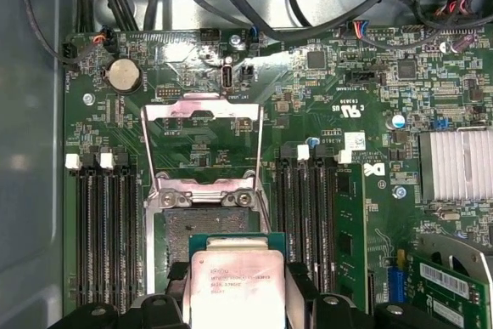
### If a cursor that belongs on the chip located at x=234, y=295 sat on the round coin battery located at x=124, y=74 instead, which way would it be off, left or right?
left

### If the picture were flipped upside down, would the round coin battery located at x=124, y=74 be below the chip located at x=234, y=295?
yes

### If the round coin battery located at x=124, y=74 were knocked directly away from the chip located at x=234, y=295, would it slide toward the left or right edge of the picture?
left

